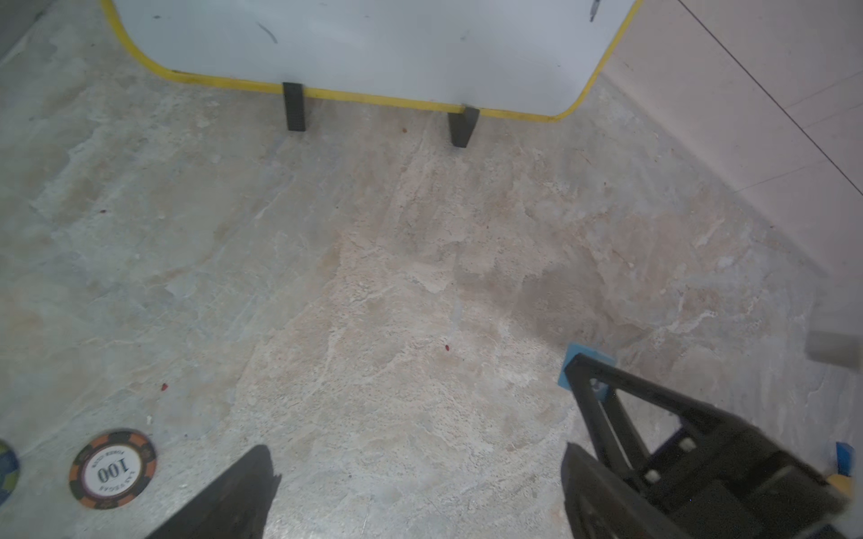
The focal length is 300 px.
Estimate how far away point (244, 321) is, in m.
0.206
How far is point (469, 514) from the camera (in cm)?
24.2
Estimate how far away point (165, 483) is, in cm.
18.4
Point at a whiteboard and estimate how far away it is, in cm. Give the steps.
Location: (499, 55)
Endpoints: (149, 58), (602, 58)
Size in the image = 602 - 149 = 453 px
Actual size ≈ 32.4 cm
Distance from the camera = focal length × actual size / size in the image = 300 × 32.4 / 453 = 21.5 cm
